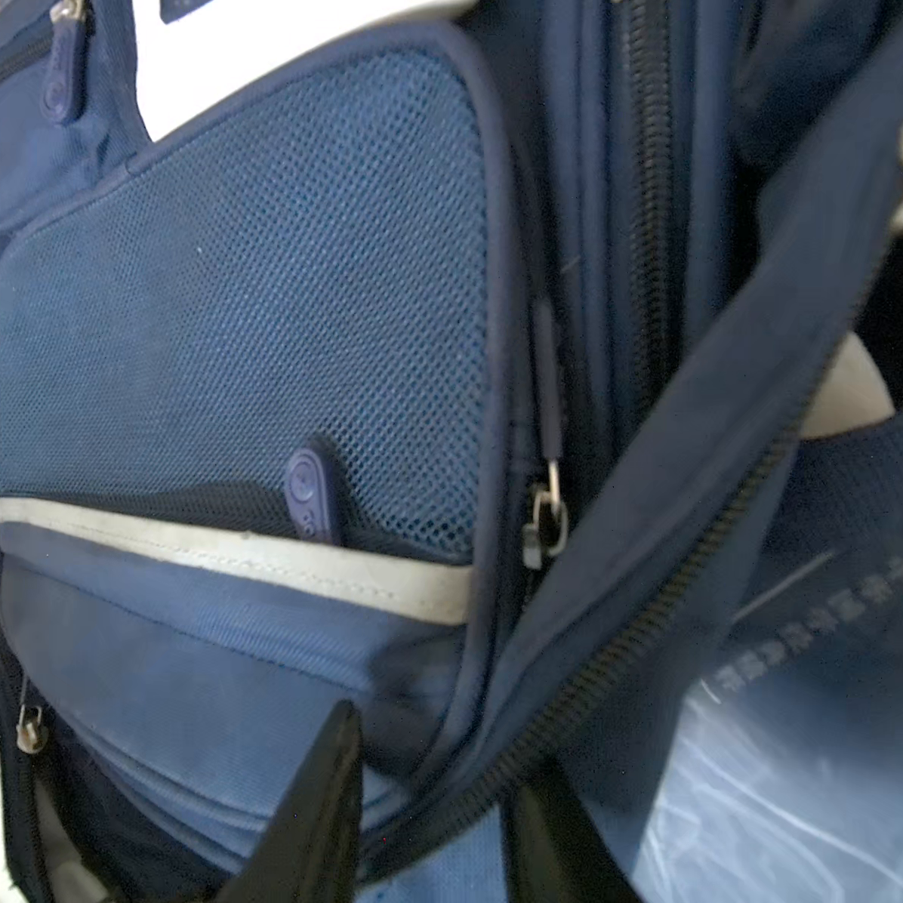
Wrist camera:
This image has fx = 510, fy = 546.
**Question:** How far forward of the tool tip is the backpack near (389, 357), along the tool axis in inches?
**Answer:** 1.2 inches

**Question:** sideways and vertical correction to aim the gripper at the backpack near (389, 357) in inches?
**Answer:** Left: 0.2 inches / up: 2.3 inches

